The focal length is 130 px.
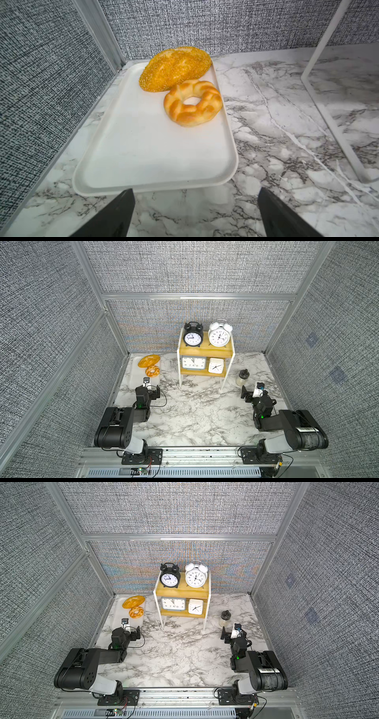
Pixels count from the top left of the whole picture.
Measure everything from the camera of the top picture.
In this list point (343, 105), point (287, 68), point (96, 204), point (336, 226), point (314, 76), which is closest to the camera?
point (336, 226)

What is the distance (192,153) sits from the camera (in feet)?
0.611

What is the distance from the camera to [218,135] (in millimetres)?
202

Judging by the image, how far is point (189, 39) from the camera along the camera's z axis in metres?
0.398

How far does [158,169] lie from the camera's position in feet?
0.579

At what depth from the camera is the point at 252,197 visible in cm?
15.1

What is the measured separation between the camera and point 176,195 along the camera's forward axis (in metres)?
0.157

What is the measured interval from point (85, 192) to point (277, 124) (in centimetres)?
28.3

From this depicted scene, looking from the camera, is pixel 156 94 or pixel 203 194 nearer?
pixel 203 194

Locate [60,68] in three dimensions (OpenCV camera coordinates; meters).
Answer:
(-0.288, -0.105, 0.284)

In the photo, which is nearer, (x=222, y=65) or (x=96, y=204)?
(x=96, y=204)

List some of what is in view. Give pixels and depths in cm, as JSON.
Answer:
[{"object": "white tray", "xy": [143, 153], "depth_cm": 19.2}]

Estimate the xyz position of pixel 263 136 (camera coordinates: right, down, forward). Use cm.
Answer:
(10.3, 2.2, 19.7)

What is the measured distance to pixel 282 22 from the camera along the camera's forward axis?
35.9 cm

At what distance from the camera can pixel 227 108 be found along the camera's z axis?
0.236m

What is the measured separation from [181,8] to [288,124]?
369 mm

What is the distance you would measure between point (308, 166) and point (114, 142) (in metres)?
0.274

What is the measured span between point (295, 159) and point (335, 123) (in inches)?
3.87
